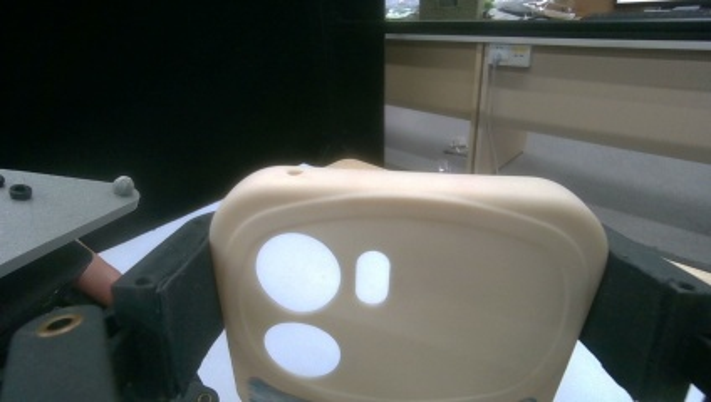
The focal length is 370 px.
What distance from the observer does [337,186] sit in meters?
0.073

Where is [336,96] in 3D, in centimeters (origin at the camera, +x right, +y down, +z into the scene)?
(-8.0, -43.5, 151.2)

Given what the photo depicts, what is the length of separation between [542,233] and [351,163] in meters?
0.583

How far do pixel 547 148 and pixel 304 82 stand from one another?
156.0cm

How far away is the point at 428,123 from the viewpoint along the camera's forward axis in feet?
8.756

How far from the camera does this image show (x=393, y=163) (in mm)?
2137

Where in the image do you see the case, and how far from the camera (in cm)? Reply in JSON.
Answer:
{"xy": [468, 268], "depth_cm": 7.5}

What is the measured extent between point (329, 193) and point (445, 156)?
84.85 inches

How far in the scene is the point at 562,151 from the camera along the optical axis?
2.130 m

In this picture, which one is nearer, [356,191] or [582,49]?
[356,191]

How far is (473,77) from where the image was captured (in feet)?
5.287

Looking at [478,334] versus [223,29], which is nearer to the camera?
[478,334]

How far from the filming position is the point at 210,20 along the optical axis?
3.307 ft

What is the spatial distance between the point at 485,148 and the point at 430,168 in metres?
0.354

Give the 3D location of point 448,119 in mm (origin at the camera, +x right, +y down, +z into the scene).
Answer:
(678, -593, 2652)

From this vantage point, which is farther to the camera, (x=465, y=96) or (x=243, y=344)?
(x=465, y=96)

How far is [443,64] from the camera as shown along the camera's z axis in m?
1.681

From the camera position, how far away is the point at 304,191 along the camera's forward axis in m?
0.073
